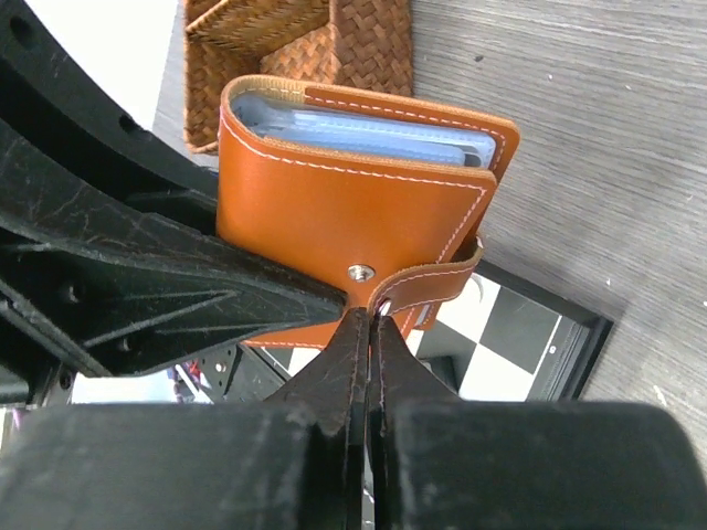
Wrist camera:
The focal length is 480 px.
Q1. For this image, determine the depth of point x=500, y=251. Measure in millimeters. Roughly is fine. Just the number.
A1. 294

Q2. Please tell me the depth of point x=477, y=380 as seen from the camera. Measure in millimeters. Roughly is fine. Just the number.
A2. 264

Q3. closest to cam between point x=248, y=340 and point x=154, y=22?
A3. point x=248, y=340

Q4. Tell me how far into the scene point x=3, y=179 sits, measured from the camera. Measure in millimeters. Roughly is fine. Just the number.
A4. 106

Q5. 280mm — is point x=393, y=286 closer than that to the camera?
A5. yes

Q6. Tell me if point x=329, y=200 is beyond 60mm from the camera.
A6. yes

